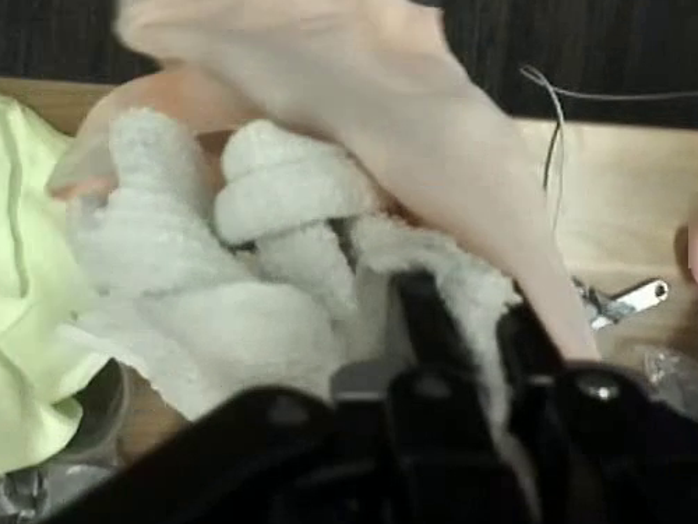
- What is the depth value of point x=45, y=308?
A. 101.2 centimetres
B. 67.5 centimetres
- B.
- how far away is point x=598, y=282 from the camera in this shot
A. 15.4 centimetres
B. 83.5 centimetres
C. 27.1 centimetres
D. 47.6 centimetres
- B.
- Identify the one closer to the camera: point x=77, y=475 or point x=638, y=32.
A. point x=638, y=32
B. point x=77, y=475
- B.
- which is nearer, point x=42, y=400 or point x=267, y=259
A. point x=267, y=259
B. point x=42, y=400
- A.
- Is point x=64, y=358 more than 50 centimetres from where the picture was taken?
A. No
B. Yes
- B.
